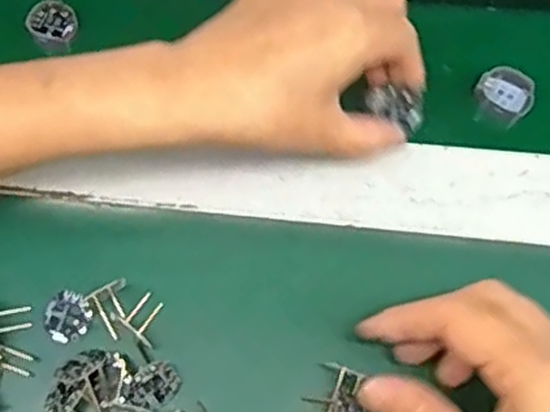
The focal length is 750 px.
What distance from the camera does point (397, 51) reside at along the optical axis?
36.1 centimetres

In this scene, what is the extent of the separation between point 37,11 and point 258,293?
0.206m

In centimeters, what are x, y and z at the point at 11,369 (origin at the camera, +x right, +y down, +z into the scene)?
(-12.6, 7.6, 35.3)

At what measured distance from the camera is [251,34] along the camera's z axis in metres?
0.330

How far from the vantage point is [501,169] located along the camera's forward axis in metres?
0.405

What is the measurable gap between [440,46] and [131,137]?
20.4 cm

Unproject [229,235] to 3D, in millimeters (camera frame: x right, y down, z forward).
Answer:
(-26, 14, 400)

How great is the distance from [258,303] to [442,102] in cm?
15.3

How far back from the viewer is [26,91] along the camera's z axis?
316 mm

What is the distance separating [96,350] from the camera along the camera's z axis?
362 mm

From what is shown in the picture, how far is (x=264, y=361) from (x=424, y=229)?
0.348 ft

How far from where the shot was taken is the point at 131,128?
32.0 centimetres

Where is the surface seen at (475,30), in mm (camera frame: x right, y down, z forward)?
(114, -104, 443)

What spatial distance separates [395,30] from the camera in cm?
35.4

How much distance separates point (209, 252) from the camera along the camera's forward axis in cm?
40.1

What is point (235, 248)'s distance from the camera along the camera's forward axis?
1.316 feet

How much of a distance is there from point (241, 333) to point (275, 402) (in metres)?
0.037
